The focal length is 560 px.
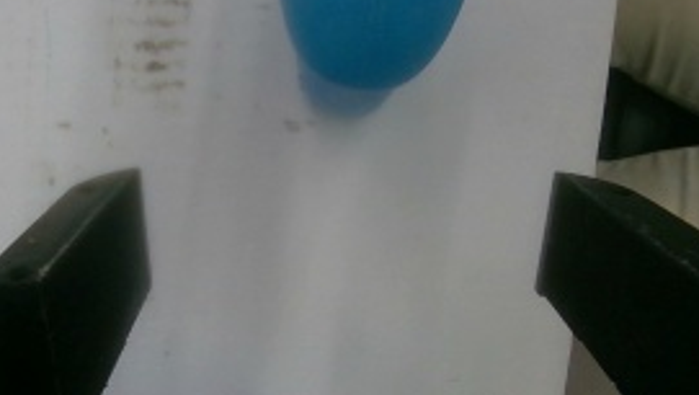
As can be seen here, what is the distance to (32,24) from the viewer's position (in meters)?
0.282

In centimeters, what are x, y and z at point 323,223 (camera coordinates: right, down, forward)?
(-1.5, 1.4, 30.2)

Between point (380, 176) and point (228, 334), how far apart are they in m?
0.120

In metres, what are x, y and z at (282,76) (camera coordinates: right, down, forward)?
(-0.036, -0.064, 0.293)

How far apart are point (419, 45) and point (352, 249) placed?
0.555 ft

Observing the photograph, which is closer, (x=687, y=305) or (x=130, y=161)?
(x=687, y=305)

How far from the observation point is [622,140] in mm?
540

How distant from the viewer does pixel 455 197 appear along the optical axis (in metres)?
0.305

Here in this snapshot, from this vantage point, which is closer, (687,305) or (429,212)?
(687,305)

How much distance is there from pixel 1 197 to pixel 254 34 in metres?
0.167

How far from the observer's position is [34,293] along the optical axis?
6.5 centimetres

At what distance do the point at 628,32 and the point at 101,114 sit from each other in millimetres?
396

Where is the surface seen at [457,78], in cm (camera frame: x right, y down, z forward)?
(5.6, -6.2, 29.9)

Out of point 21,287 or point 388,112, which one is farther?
point 388,112

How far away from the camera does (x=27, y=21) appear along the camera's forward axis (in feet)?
0.923

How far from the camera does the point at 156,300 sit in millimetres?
301

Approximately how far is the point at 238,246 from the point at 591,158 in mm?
193

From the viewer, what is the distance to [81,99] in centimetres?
28.7

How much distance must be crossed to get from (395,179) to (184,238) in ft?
0.390

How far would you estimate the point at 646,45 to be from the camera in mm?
460

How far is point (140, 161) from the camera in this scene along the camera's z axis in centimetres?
29.3
